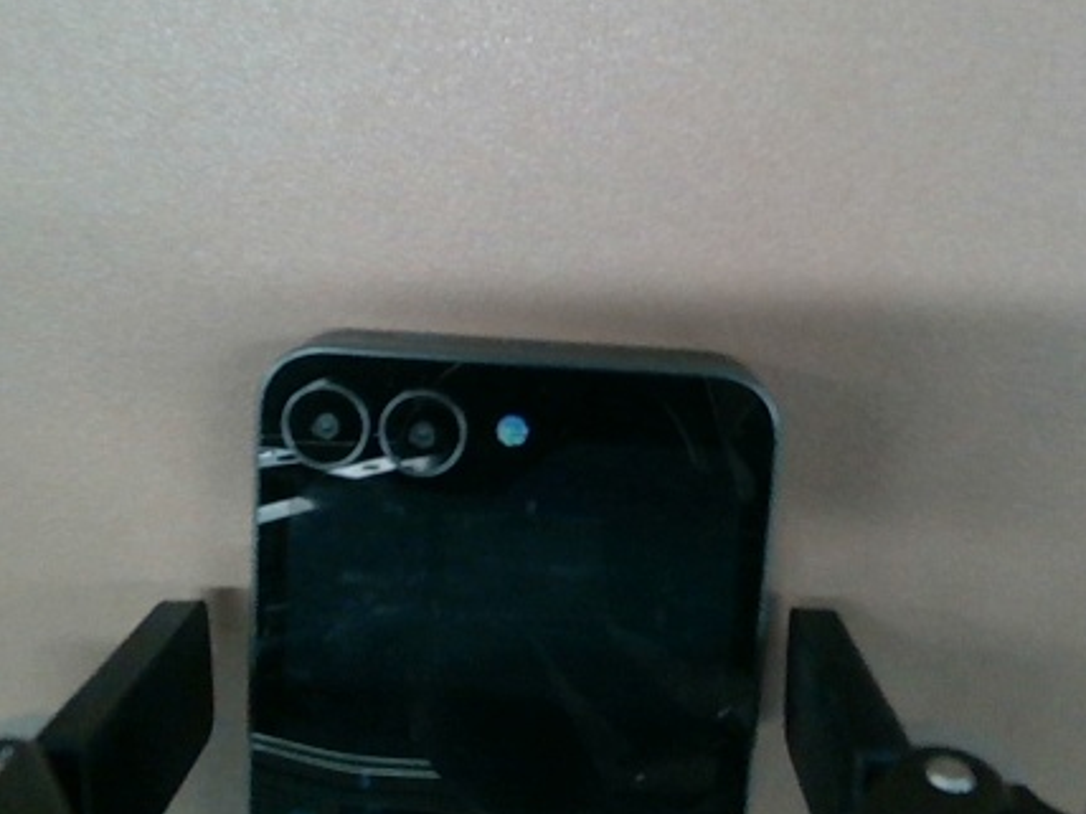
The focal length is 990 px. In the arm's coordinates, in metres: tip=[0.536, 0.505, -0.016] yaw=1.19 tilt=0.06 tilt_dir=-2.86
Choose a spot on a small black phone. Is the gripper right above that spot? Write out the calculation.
Small black phone: pixel (508, 599)
Going straight down, the gripper lands at: (507, 632)
Gap right in the image ≈ 0.003 m
Gap up in the image ≈ 0.016 m
Image right, in the arm's axes = (cos(yaw), sin(yaw)) = (cos(1.19), sin(1.19)) = (0.372, 0.928)
Image up, in the arm's axes = (-sin(yaw), cos(yaw)) = (-0.928, 0.372)
Move = gap right * image right + gap up * image up = 0.003 * (0.372, 0.928) + 0.016 * (-0.928, 0.372) = (-0.014, 0.009) m
Goal = tip + move = (0.536, 0.505) + (-0.014, 0.009) = (0.522, 0.514) m
Length of the move = sqrt((-0.014)^2 + 0.009^2) = 0.017 m
Lined up (within 0.02 m)? 0.017 < 0.02, so yes
